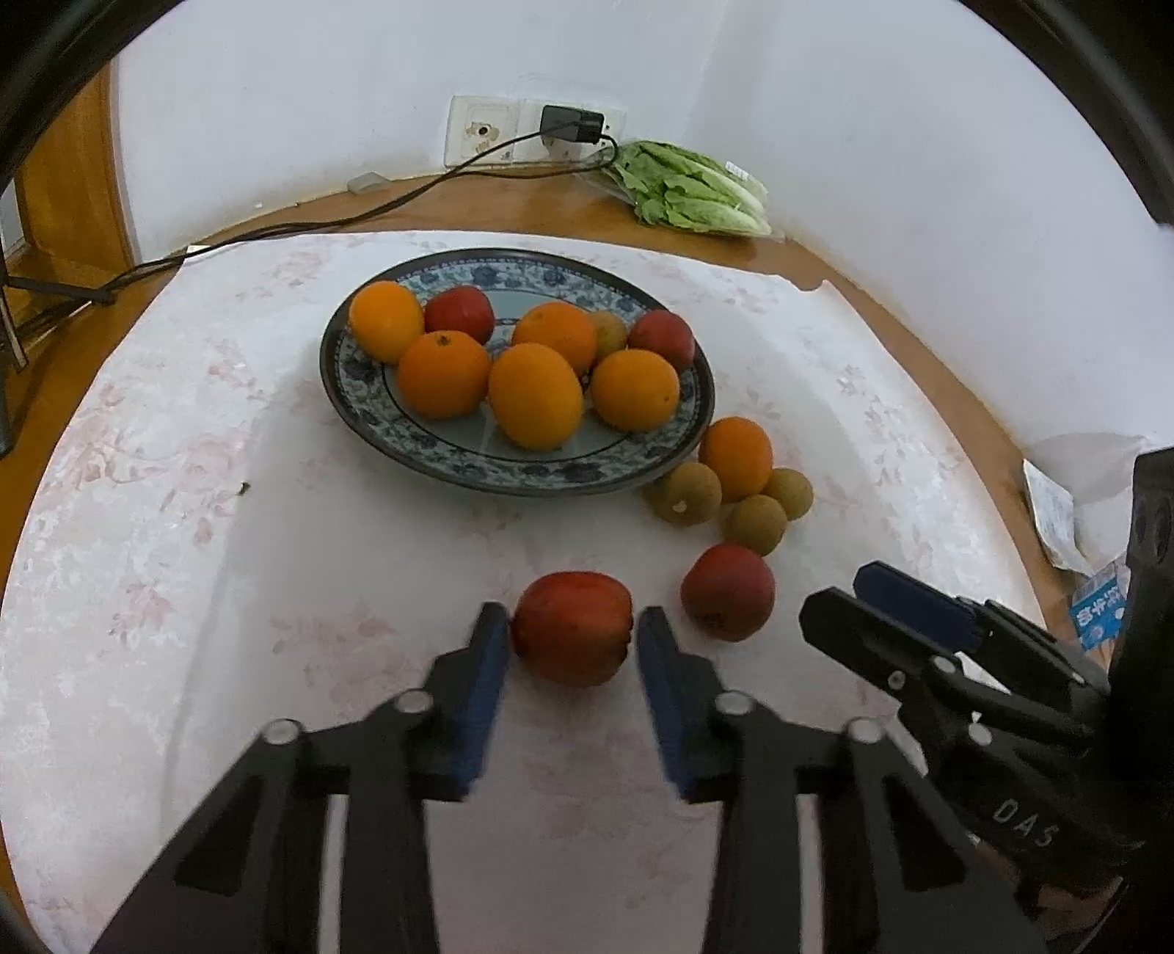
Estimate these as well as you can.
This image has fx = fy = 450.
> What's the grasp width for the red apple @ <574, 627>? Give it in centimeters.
3.1 centimeters
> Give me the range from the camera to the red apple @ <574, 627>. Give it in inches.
4.3 inches
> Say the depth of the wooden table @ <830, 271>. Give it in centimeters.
48.0 centimeters
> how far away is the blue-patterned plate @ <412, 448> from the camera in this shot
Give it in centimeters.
15.0 centimeters
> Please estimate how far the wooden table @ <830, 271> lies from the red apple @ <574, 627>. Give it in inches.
24.3 inches
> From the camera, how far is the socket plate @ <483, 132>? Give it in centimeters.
36.3 centimeters
